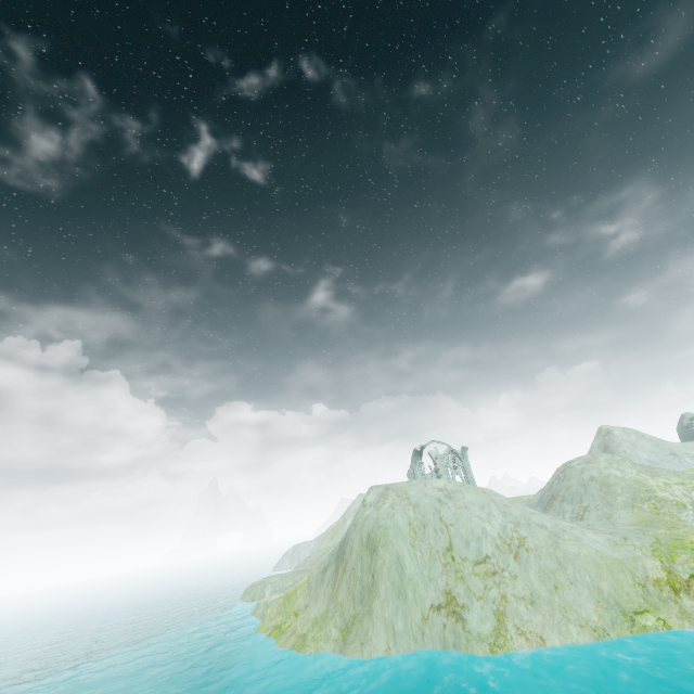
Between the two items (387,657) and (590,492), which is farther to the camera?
(590,492)

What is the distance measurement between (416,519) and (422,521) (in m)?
0.36

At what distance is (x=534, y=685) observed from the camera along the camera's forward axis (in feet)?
48.1

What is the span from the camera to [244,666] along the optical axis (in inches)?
959

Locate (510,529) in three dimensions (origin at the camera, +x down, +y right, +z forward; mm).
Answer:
(11115, 9928, 21109)

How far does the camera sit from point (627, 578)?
693 inches

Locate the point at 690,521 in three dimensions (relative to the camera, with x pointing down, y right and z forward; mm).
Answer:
(9976, 19673, 19891)

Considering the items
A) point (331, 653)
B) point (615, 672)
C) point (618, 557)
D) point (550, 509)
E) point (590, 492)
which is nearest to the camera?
point (615, 672)

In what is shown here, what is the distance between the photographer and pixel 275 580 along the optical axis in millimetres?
45719

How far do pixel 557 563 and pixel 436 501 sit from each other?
7407 mm

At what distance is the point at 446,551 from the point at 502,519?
13.3 ft

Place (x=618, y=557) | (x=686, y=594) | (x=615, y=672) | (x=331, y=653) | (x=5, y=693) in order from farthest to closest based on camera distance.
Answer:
(x=5, y=693), (x=331, y=653), (x=618, y=557), (x=686, y=594), (x=615, y=672)

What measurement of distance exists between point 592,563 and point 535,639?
510 cm

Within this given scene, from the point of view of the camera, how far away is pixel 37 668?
194 feet

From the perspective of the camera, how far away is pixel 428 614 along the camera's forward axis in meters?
19.2

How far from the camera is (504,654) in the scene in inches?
637

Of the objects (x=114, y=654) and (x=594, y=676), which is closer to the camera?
(x=594, y=676)

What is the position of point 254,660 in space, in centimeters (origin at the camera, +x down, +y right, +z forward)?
(2171, -641, 2400)

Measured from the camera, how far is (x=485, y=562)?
20.3 m

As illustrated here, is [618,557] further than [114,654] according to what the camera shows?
No

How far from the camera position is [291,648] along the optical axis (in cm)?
2244

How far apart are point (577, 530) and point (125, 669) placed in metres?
42.8

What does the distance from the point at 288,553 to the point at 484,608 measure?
70.5 metres
